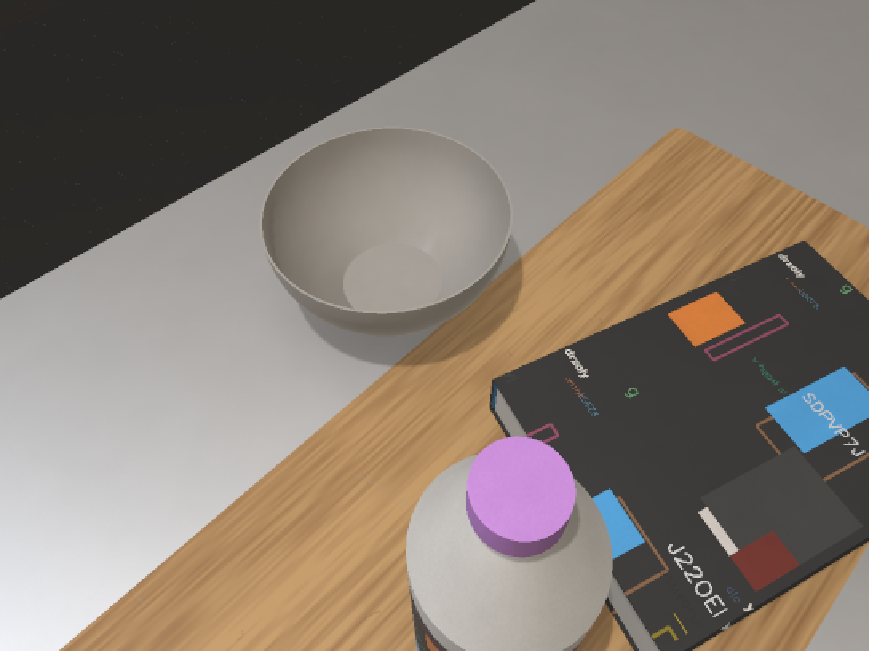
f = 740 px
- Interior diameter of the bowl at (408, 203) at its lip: 5.4 inches
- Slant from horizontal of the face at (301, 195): 71°
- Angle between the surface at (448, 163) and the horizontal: 76°
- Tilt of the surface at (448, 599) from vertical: 32°
